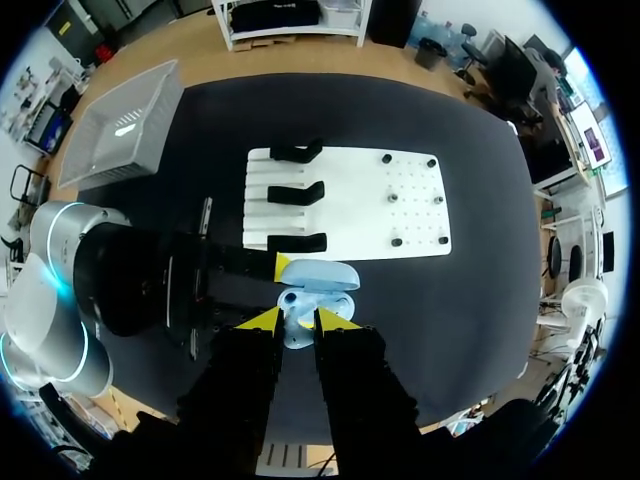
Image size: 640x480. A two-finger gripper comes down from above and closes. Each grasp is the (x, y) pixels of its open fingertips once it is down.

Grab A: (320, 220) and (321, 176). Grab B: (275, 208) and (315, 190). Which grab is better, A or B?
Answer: A

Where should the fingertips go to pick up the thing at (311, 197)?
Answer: [[295, 183], [296, 214]]

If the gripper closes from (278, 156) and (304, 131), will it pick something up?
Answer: No

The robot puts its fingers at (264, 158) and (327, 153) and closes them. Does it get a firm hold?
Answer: Yes

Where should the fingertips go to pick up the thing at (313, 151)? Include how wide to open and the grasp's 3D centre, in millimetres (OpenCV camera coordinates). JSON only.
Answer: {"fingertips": [[294, 144], [297, 170]], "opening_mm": 42, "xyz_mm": [-14, -104, 273]}

